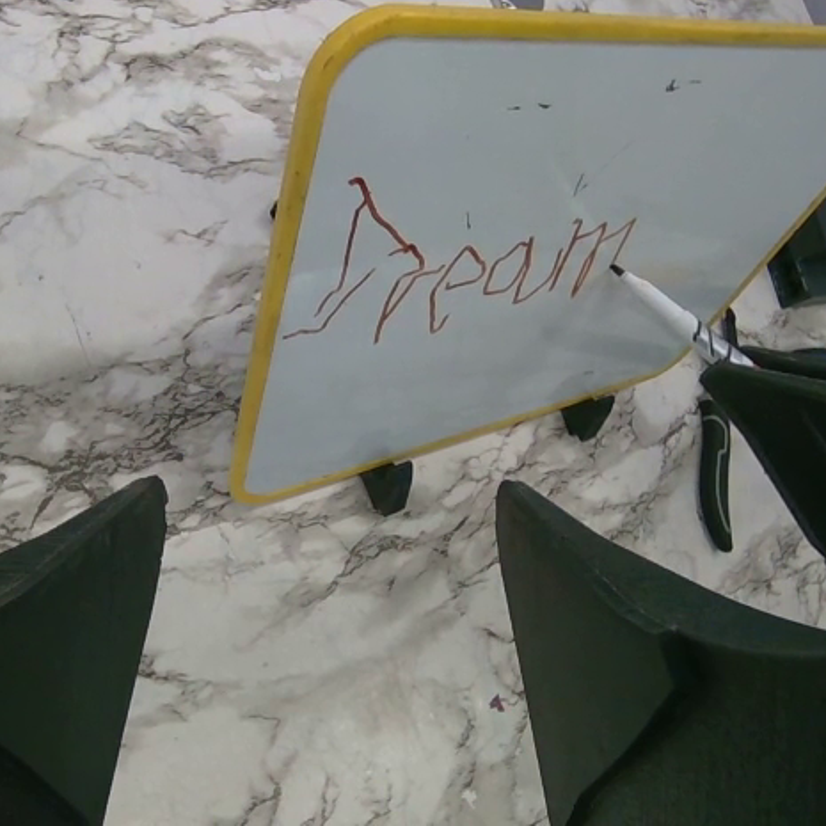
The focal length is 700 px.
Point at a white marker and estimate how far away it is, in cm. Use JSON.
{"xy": [684, 324], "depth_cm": 27.9}
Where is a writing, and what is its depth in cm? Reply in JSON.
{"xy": [507, 276], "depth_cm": 26.1}
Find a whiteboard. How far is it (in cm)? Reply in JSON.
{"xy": [484, 158], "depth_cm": 20.3}
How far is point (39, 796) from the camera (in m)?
0.09
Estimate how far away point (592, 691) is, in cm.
9.0
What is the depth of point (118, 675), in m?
0.12
